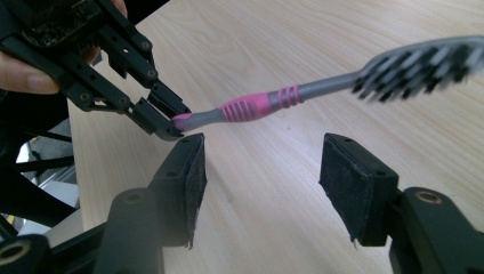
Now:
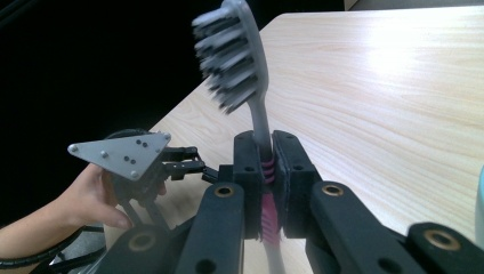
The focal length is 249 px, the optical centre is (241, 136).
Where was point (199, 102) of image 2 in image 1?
[196, 1]
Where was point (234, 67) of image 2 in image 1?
moved
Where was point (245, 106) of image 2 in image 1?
[256, 13]
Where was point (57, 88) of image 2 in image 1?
out of view
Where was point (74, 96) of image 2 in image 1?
out of view
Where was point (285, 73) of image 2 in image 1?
out of view
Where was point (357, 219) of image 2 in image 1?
on the gripper
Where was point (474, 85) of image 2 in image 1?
out of view
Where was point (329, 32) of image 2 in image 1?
out of view
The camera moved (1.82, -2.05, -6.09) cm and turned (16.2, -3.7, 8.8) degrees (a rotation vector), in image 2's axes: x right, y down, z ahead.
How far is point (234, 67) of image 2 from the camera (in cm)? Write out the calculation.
In image 1: it moved, so can't triangulate
Depth ≈ 7.9 cm
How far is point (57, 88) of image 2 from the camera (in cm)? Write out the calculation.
In image 1: out of view, so can't triangulate
Depth ≈ 103.5 cm
